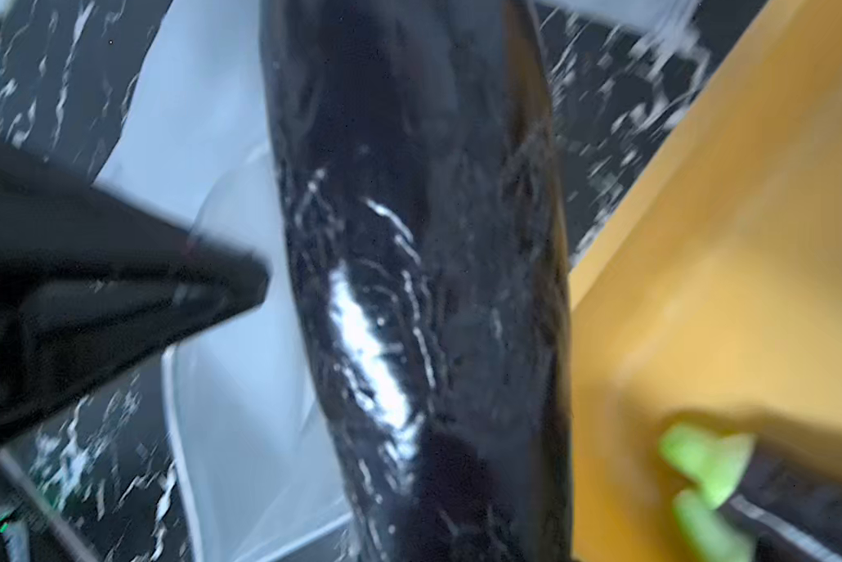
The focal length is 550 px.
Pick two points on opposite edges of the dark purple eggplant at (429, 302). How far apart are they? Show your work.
Actual size ≈ 3.5 cm
Edges: (297, 317), (568, 287)
Apparent size = √((568 - 297)² + (317 - 287)²) = 273 px
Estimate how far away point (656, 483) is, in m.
0.206
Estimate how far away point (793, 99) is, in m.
0.182
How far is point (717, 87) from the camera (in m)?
0.142
